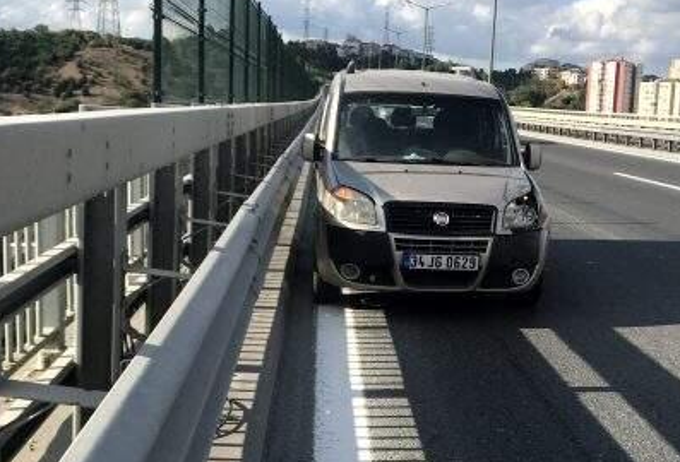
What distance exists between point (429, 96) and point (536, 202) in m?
1.75

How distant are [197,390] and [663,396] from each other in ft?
11.4

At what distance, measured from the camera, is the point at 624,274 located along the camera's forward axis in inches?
350

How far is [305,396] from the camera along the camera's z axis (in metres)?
5.35

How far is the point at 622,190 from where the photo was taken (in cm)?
1689

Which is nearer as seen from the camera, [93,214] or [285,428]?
[93,214]

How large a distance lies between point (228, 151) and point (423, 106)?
76.1 inches

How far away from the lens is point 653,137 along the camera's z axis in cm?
3427

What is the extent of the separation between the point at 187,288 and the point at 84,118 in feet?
1.92

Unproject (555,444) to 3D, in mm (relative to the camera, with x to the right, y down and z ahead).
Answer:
(979, 969, 4598)

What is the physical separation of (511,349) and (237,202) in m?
4.10

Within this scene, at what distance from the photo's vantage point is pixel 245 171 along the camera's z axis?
11.5m

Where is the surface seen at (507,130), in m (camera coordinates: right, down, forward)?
(1.42, -0.85, 8.53)

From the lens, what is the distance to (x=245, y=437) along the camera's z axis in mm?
4550

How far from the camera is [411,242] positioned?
698cm

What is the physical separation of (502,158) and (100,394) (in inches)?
235

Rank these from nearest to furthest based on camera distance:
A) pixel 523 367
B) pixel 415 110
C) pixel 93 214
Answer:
pixel 93 214, pixel 523 367, pixel 415 110

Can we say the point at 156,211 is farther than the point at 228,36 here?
No

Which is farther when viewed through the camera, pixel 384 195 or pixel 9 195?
pixel 384 195

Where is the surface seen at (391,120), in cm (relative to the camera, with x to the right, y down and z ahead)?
(43, -92, 849)

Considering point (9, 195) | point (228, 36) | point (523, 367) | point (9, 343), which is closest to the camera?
point (9, 195)

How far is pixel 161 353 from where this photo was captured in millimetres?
2377

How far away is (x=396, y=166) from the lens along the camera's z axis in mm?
7817
